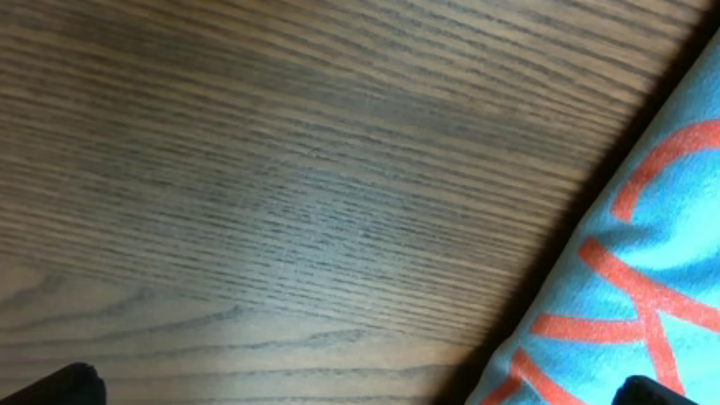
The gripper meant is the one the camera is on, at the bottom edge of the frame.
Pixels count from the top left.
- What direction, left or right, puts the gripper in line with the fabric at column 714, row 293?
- My answer: right.
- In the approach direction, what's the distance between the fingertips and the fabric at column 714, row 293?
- Approximately 6.8 cm.
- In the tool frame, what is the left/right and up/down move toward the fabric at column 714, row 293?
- It's 11.2 cm to the right and 2.7 cm down.
